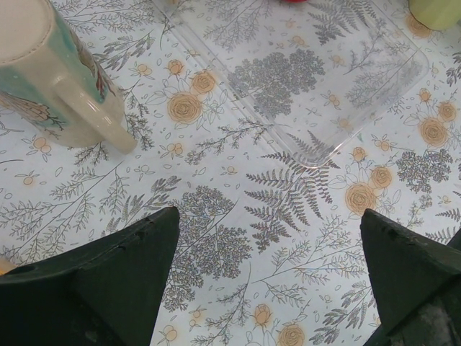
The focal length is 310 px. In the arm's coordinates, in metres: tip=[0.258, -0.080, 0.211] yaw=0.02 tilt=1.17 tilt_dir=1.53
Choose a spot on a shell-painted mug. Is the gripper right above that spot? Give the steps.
Shell-painted mug: pixel (29, 59)
Going straight down, the gripper lands at: (242, 244)
Error right in the image ≈ -0.163 m
Error up in the image ≈ 0.115 m
Image right, in the arm's axes = (cos(yaw), sin(yaw)) = (cos(0.02), sin(0.02)) = (1.000, 0.020)
Image up, in the arm's axes = (-sin(yaw), cos(yaw)) = (-0.020, 1.000)
Move = error right × image right + error up × image up = -0.163 × (1.000, 0.020) + 0.115 × (-0.020, 1.000) = (-0.165, 0.112) m
New position = tip + move = (0.258, -0.080) + (-0.165, 0.112) = (0.093, 0.032) m
Length of the move = √((-0.165)² + 0.112²) = 0.199 m
Lined up (within 0.02 m)? 0.199 ≥ 0.02, so no
